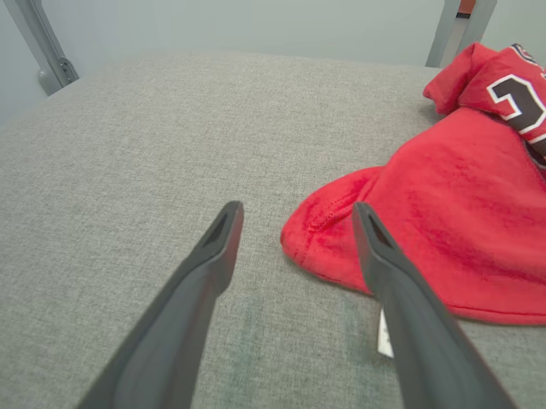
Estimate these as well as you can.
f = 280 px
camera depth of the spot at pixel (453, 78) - 20.0 cm.
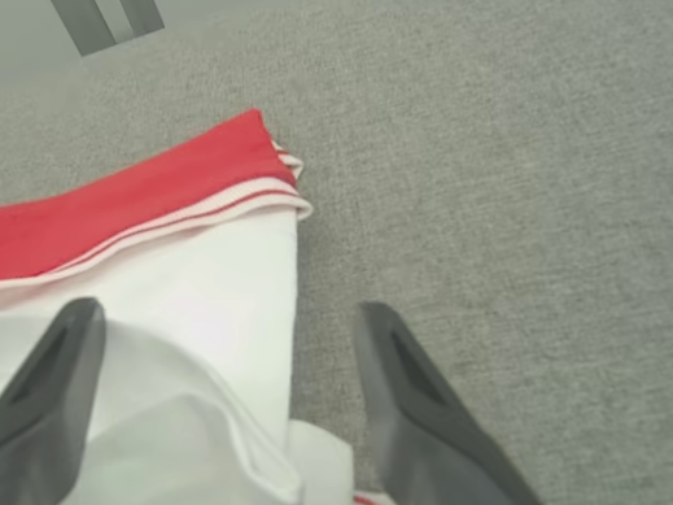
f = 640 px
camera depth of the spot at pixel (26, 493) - 7.0 cm.
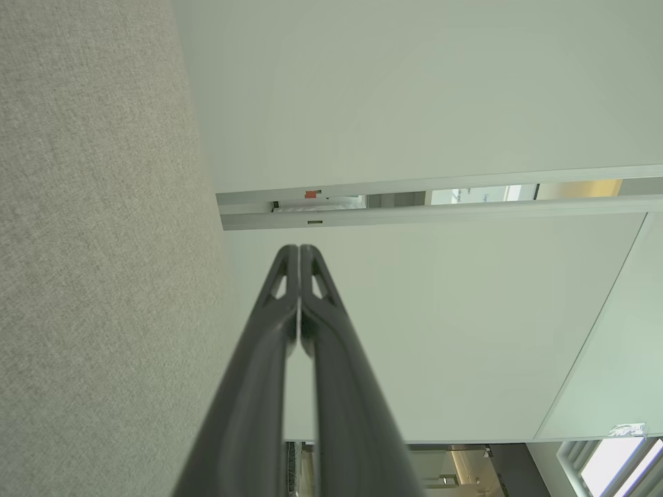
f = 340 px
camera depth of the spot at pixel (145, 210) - 24.4 cm.
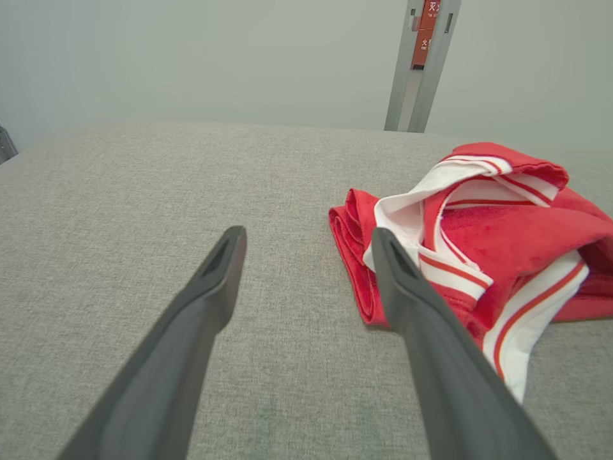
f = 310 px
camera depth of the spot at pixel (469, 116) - 71.0 cm.
